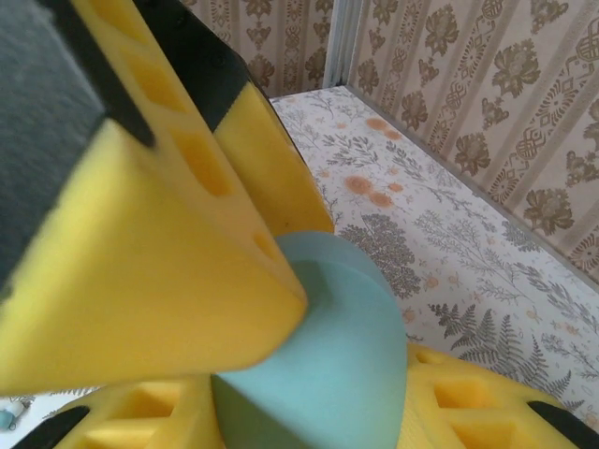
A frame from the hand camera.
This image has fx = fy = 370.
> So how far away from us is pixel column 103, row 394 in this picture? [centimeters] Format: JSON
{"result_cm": 6.9}
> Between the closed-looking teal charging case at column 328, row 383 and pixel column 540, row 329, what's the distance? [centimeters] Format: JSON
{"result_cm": 41.5}
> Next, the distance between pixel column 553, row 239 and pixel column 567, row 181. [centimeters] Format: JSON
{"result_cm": 8.6}
